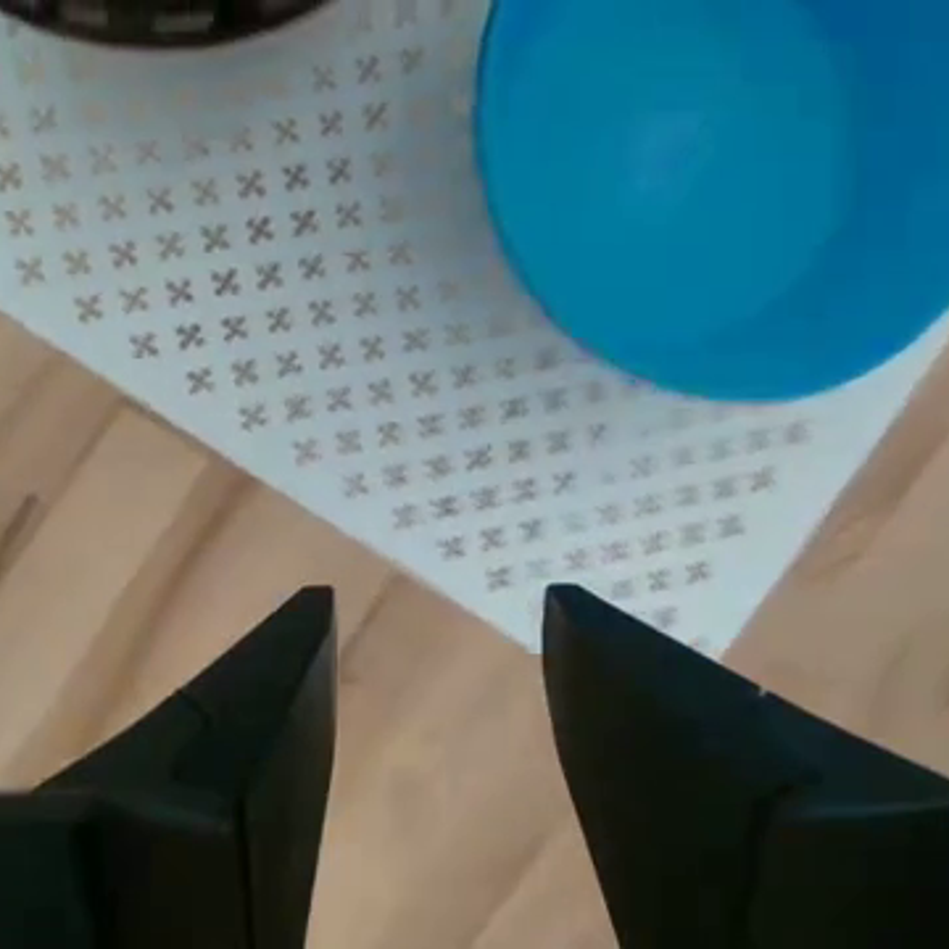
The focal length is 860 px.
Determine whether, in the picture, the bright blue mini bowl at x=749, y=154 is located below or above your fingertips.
above

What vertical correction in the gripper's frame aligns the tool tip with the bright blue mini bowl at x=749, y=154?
up by 6.0 centimetres

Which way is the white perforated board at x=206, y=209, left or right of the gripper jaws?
left

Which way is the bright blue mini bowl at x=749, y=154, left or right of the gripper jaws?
right

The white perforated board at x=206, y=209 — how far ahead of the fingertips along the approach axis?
12.6 centimetres

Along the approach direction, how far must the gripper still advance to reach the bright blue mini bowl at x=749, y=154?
13.3 centimetres

